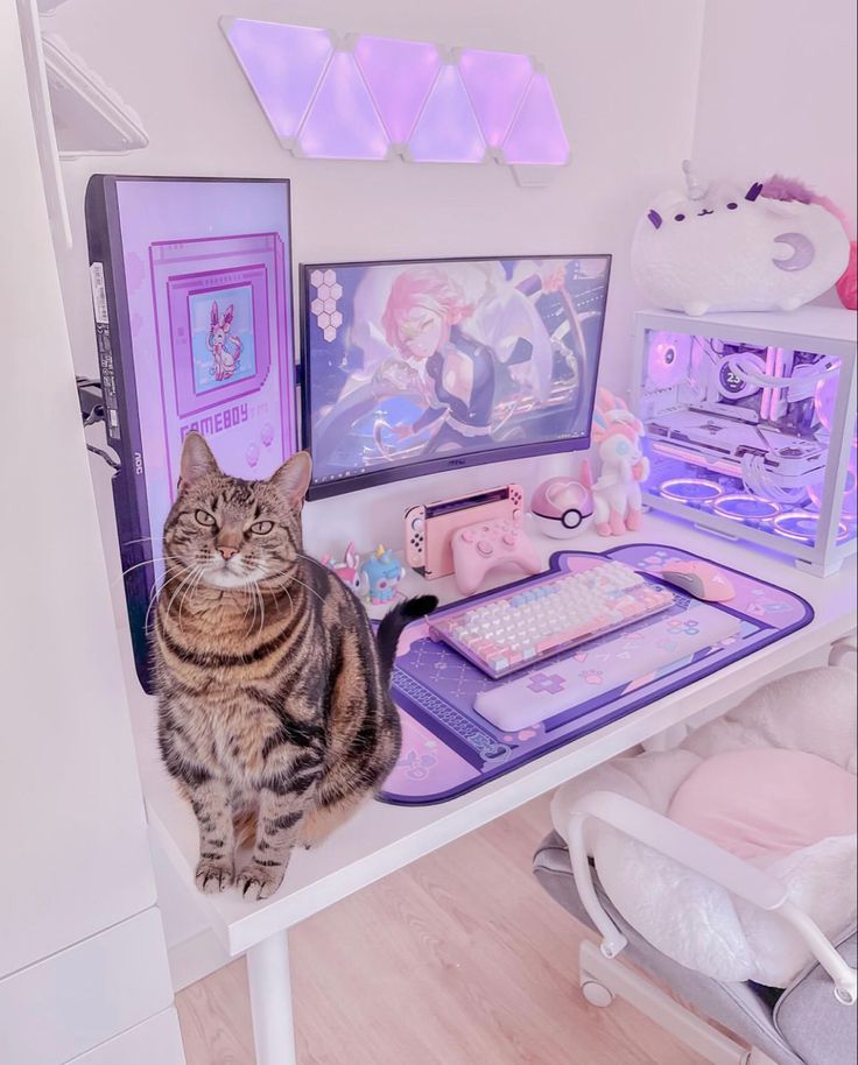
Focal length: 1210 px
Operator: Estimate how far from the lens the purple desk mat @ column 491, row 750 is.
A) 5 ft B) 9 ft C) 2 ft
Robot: A
